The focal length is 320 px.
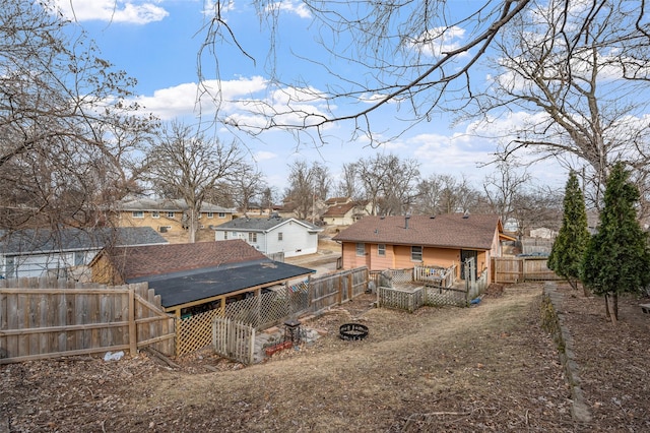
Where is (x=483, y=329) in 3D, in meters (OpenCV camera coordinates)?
(3.51, 2.50, 7.09)

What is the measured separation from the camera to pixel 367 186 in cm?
4541

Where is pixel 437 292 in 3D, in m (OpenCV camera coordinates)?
(4.23, 2.86, 12.12)

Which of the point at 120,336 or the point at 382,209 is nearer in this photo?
the point at 120,336

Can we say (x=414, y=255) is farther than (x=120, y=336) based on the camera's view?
Yes

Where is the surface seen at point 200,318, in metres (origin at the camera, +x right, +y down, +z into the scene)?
(-3.22, 2.64, 8.31)

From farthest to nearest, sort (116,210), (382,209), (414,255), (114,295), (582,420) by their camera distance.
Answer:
1. (382,209)
2. (414,255)
3. (114,295)
4. (116,210)
5. (582,420)

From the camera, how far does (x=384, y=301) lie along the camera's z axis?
12023 mm

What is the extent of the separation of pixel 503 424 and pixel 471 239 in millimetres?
14463

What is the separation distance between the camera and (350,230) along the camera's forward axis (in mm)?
21609

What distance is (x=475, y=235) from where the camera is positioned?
54.9 feet

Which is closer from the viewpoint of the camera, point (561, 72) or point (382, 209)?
point (561, 72)

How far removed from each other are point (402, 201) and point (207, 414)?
42.9 metres

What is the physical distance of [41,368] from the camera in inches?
211

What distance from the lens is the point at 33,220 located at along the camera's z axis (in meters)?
4.50

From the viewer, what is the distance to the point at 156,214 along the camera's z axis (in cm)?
3888

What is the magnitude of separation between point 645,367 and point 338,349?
549 centimetres

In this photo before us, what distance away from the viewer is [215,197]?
29.6 metres

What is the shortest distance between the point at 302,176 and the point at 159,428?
1788 inches

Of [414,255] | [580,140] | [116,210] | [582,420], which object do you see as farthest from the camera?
[414,255]

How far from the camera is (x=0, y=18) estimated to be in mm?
4211

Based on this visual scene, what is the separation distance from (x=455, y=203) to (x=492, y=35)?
46.4 meters

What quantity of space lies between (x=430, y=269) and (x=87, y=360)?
14350 mm
